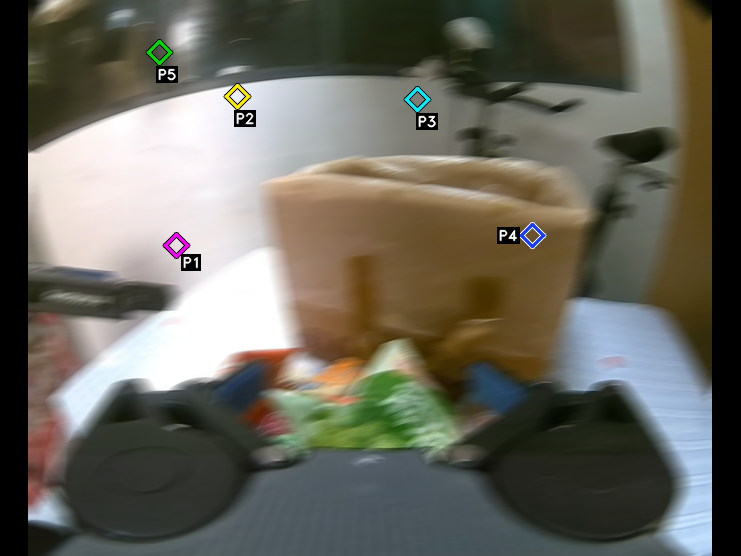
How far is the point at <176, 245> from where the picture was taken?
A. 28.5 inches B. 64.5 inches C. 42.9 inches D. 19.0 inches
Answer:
C
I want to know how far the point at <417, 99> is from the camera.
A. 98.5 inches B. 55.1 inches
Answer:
B
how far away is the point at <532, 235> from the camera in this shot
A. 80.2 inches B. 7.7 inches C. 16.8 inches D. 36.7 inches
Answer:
B
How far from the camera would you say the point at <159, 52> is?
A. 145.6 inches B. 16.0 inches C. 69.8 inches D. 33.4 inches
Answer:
D
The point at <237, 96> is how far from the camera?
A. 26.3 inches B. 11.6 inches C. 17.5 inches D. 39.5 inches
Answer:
D
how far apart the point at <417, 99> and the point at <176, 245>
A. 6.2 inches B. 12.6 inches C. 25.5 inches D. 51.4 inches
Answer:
D
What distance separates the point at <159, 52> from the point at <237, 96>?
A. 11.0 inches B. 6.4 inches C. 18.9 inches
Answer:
C
